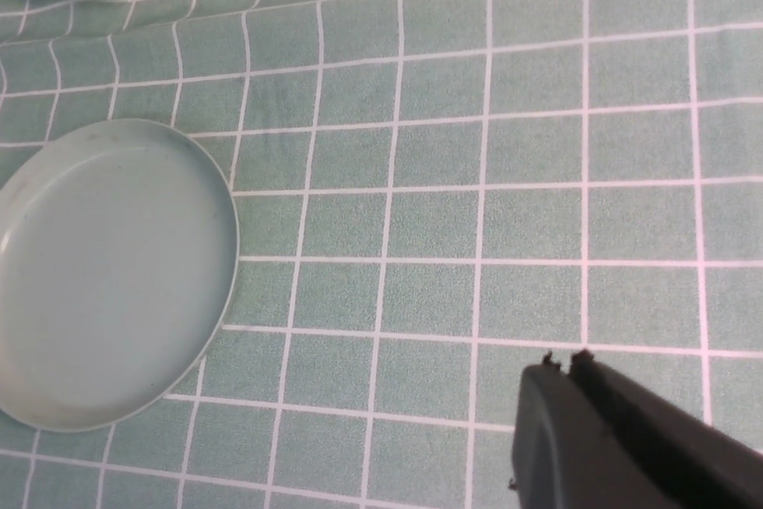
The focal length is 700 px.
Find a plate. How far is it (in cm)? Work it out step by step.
Pixel: (101, 272)
Opposite edges: (25, 423), (172, 129)
Apparent size = sqrt((172 - 25)^2 + (423 - 129)^2) = 329 px
True size: about 19.8 cm
Distance = focal length * true size / apparent size = 700 * 19.8 / 329 = 42.1 cm
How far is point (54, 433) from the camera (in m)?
0.42
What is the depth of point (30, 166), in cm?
48.1
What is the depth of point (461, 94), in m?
0.40
